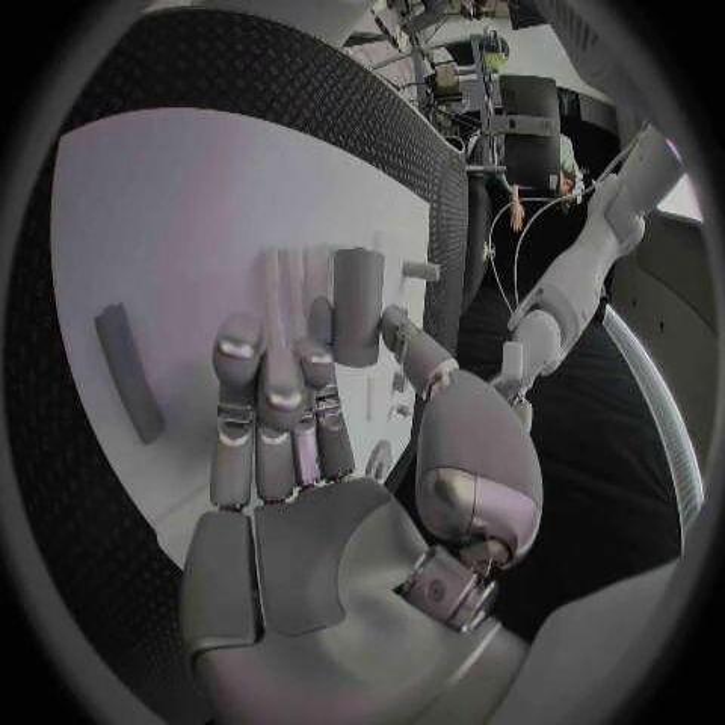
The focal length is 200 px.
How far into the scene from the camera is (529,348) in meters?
0.255

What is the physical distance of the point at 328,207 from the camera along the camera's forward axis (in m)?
0.133

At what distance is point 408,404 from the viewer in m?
0.351

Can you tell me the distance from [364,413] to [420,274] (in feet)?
0.466

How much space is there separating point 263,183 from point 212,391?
10.0 cm

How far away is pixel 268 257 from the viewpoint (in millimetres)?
107

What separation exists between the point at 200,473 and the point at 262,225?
0.407 ft

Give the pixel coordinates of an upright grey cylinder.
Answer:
[358, 307]

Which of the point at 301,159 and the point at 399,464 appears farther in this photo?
the point at 399,464

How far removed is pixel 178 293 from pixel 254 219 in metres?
0.052

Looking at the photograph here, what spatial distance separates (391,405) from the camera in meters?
0.292

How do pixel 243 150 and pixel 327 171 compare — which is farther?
pixel 327 171

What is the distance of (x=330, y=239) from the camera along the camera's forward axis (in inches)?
5.57

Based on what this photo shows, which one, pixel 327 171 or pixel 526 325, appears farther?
pixel 526 325

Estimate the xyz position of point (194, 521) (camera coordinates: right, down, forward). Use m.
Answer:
(-0.105, 0.083, 0.089)

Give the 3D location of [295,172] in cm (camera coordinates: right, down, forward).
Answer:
(-4.0, -9.7, 10.6)

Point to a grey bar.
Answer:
(129,370)

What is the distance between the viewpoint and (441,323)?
437 mm

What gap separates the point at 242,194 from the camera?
8.6 centimetres
